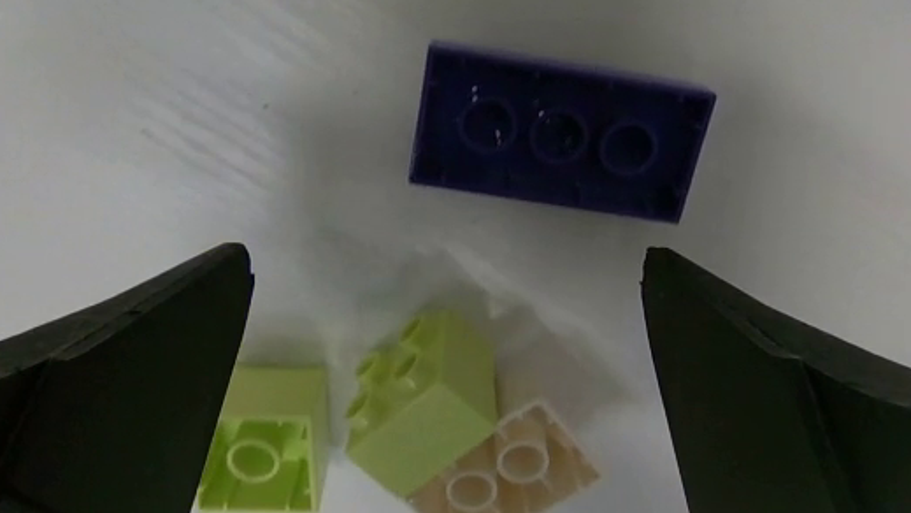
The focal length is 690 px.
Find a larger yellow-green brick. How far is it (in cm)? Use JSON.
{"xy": [425, 406], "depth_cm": 15.4}
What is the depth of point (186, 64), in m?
0.157
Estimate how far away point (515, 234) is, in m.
0.173
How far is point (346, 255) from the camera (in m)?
0.174
